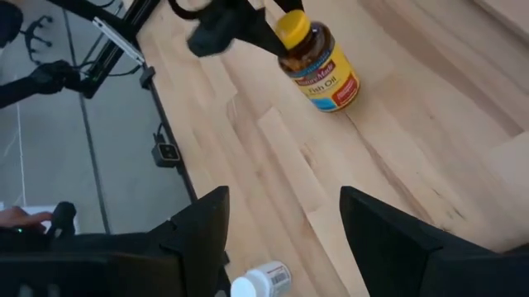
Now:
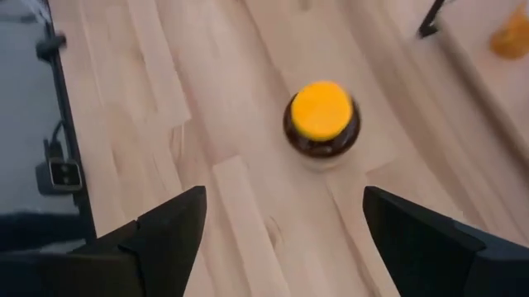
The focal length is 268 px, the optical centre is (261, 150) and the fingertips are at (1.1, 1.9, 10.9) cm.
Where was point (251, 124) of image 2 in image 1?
[277, 82]
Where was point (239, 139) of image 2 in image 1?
[270, 95]
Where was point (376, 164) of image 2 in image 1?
[379, 78]
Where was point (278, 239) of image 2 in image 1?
[312, 159]
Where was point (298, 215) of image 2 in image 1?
[324, 137]
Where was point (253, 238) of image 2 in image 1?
[294, 163]
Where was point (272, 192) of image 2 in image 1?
[301, 126]
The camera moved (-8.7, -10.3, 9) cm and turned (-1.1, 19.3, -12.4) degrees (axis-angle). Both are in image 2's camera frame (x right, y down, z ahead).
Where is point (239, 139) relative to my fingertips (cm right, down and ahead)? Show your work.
In image 1: (270, 95)
Lens distortion: small
With the camera's turn undone = (270, 95) rotated by (1.1, -19.3, 12.4) degrees = (191, 81)
Parallax in y = 81 - 139 = -58 px
Pixels from centre = 81 - 150 = -69 px
Depth = (focal length * move down - pixels from centre * move ahead) / parallax = (268 * (-10.3) - (-69) * 9) / (-58) = (-2760.4 - (-621)) / (-58) = -2139.4 / (-58) = 36.9 cm
Right of the camera = (x - centre x) * depth / focal length = (239 - 261) * 36.9 / 268 = -3.0 cm
Down from the camera = (y - centre y) * depth / focal length = (139 - 150) * 36.9 / 268 = -1.5 cm
From the fingertips = (right, down, depth) - fingertips = (-3.0, -1.5, 36.9) - (1.1, 1.9, 10.9) = (-4.1, -3.4, 26.0) cm
Between the fingers? no
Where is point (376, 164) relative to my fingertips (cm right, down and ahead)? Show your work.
In image 1: (379, 78)
Lens distortion: small
With the camera's turn undone = (379, 78) rotated by (1.1, -19.3, 12.4) degrees = (295, 95)
Parallax in x = 295 - 376 = -81 px
Pixels from centre = 295 - 261 = 34 px
Depth = (focal length * move right - pixels from centre * move ahead) / parallax = (268 * (-8.7) - 34 * 9) / (-81) = (-2331.6 - 306) / (-81) = -2637.6 / (-81) = 32.6 cm
Right of the camera = (x - centre x) * depth / focal length = (376 - 261) * 32.6 / 268 = 14.0 cm
Down from the camera = (y - centre y) * depth / focal length = (164 - 150) * 32.6 / 268 = 1.7 cm
From the fingertips = (right, down, depth) - fingertips = (14.0, 1.7, 32.6) - (1.1, 1.9, 10.9) = (12.9, -0.2, 21.7) cm
Between the fingers? no
